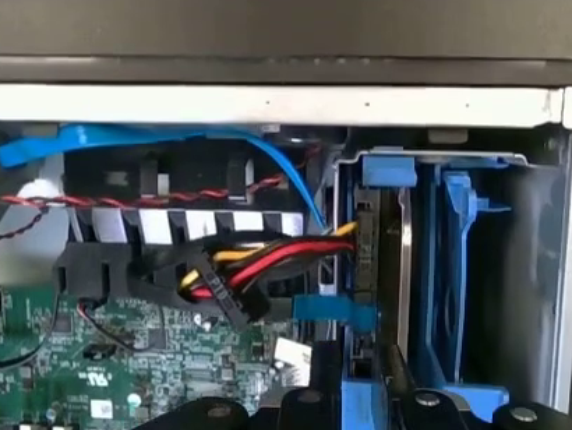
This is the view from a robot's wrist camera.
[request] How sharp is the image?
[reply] Somewhat soft and blurry.
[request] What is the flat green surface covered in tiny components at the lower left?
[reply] It is a printed circuit board.
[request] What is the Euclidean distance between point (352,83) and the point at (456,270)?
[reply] 8.9 cm
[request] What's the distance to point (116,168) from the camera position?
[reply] 23.8 cm
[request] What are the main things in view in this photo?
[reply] An open computer case with a green circuit board, cables and connectors, blue plastic brackets, and dark gripper parts at the bottom edge.
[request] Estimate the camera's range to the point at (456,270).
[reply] 20.4 cm
